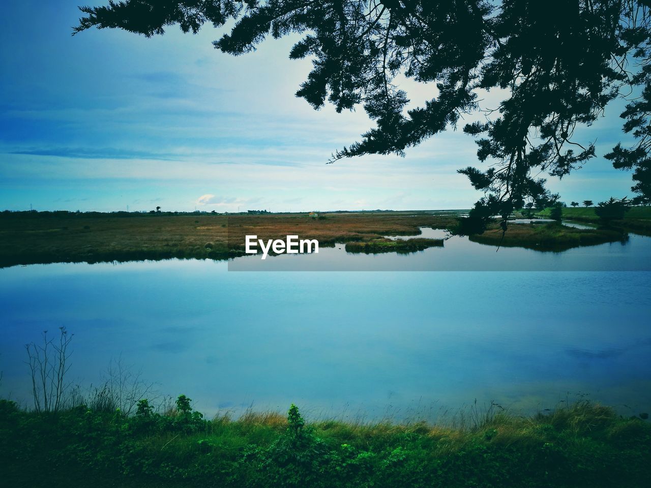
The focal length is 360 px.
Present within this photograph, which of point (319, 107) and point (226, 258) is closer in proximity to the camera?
point (319, 107)

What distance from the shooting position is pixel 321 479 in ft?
17.2

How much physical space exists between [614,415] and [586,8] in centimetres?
850

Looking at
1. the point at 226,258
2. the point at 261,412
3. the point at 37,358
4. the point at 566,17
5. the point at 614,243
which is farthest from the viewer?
the point at 614,243

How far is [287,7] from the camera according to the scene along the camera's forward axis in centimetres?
581

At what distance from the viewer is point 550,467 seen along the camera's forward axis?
551cm

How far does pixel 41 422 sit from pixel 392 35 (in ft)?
30.9

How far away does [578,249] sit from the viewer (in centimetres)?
4494

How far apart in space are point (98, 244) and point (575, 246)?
61.5 m

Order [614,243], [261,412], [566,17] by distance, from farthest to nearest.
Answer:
[614,243] → [261,412] → [566,17]

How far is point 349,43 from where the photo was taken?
6258 millimetres

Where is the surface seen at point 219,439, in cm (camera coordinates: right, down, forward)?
(-187, 346, 635)

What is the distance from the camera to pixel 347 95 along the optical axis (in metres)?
6.54

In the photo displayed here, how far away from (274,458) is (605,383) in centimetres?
1254

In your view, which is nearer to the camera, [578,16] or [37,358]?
[578,16]

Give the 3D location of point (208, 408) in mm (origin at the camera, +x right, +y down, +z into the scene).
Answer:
(-3691, 5203, 11344)

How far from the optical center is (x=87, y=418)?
649 centimetres

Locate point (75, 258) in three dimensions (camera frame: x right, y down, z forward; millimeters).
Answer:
(-27276, 1634, 39062)

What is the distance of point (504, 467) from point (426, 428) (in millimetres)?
2535

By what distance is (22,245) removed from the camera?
145 feet

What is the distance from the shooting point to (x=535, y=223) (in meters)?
69.2

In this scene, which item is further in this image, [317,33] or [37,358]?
[37,358]

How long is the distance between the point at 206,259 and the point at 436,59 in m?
37.0
